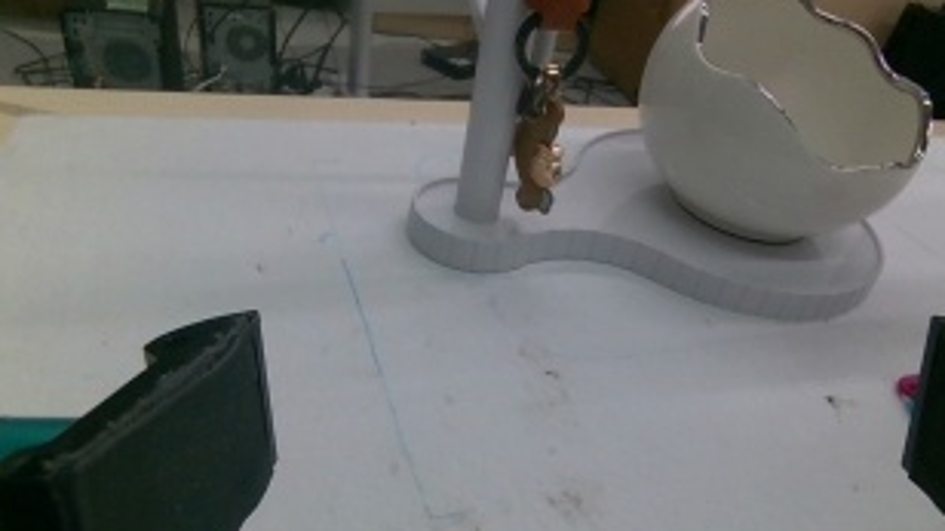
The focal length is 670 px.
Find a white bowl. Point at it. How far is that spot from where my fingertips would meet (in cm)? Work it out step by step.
Where the fingertips would meet: pixel (578, 348), depth ≈ 11.4 cm
White bowl: pixel (786, 121), depth ≈ 26.7 cm
Ahead = object depth − fingertip depth = 26.7 − 11.4 = 15.3 cm
Right of the fingertips ≈ 9.7 cm
Down from the fingertips ≈ -8.1 cm
Straight-line distance = √(ahead² + right² + down²) = √(15.3² + 9.7² + (-8.1)²) = 19.8 cm
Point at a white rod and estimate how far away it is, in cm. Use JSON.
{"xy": [486, 142], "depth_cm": 27.2}
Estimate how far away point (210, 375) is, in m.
0.070
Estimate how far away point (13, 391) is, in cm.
19.7
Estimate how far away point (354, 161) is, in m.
0.344
